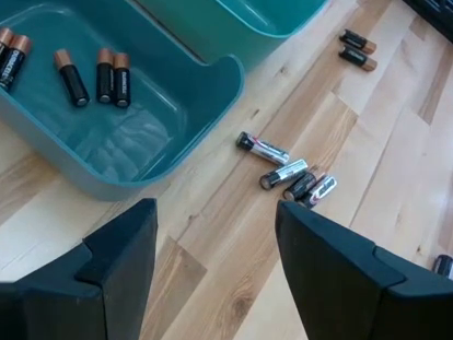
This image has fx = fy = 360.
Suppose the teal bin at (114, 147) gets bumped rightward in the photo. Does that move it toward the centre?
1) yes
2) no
1
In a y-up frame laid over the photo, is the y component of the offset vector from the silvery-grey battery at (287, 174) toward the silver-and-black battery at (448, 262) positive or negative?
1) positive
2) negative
2
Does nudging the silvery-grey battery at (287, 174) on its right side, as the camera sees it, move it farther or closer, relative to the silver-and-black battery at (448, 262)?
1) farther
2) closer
1
